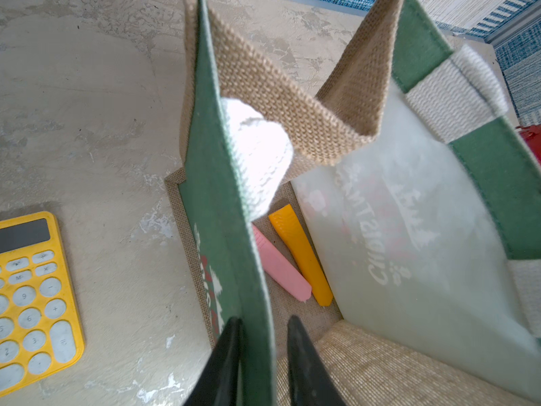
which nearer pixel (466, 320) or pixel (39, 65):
Pixel (466, 320).
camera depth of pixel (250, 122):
7.7cm.
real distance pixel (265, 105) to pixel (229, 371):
8.2cm.
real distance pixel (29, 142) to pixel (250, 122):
30.0cm.
